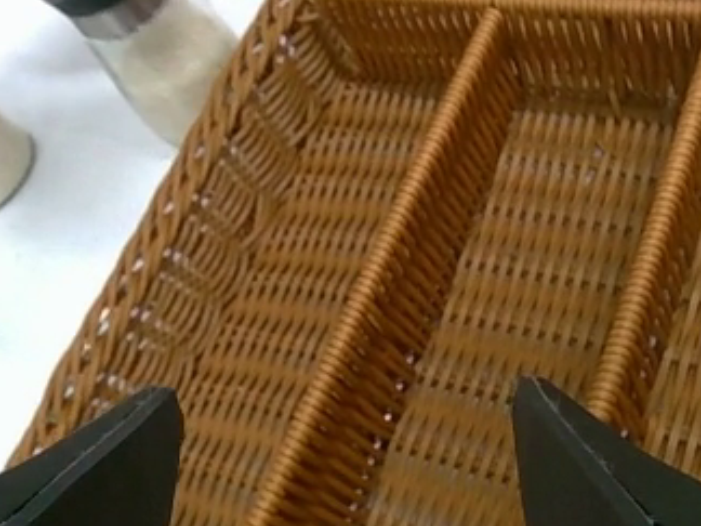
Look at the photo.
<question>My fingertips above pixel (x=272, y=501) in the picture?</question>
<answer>Yes.</answer>
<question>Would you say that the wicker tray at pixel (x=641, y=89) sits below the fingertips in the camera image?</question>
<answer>No.</answer>
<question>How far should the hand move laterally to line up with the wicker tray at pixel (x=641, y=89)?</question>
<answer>Right: 10.9 cm.</answer>
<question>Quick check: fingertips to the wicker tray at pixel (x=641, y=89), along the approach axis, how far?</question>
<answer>About 18.7 cm.</answer>
